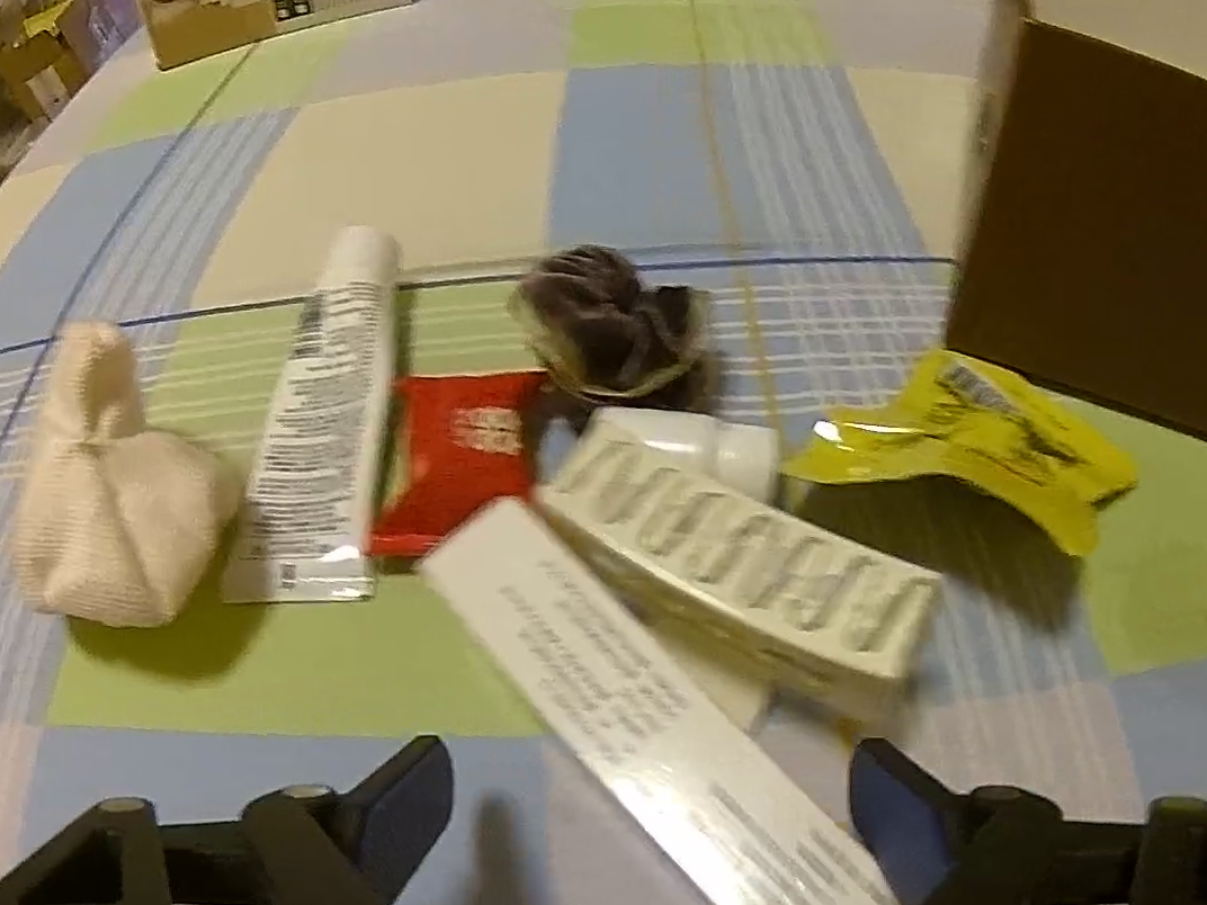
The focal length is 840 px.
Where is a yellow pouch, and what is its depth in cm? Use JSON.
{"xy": [989, 440], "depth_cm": 20.8}
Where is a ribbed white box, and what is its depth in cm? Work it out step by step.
Pixel: (763, 575)
Edge pixels: (544, 485), (914, 655)
Size in pixels = √((914 − 544)² + (655 − 485)²) = 407 px
Real size ≈ 8.3 cm
Depth = focal length × real size / size in pixels = 840 × 8.3 / 407 = 17.1 cm
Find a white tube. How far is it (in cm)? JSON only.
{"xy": [324, 429], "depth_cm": 23.8}
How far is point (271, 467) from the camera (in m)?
0.233
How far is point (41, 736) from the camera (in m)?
0.189
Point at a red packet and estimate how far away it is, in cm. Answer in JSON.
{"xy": [459, 457], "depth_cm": 21.9}
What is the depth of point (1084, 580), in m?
0.216
